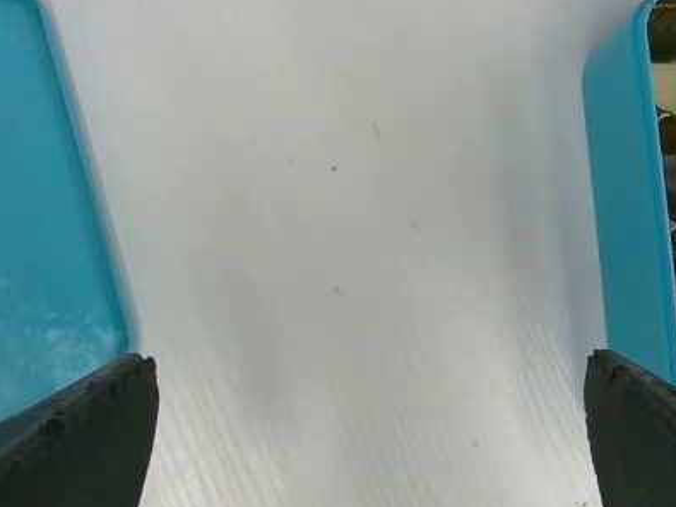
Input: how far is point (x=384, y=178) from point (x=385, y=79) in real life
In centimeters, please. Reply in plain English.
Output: 4.4 centimetres or so.
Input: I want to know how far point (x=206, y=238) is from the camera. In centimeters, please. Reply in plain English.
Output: Maybe 31.5 centimetres.
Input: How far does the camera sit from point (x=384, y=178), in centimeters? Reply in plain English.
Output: 32.0 centimetres from the camera.
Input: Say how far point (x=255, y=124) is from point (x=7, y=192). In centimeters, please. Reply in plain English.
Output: Straight line: 10.6 centimetres.
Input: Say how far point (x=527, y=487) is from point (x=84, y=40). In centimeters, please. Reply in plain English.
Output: About 26.8 centimetres, straight-line.
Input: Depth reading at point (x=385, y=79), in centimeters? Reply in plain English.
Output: Roughly 32.5 centimetres.
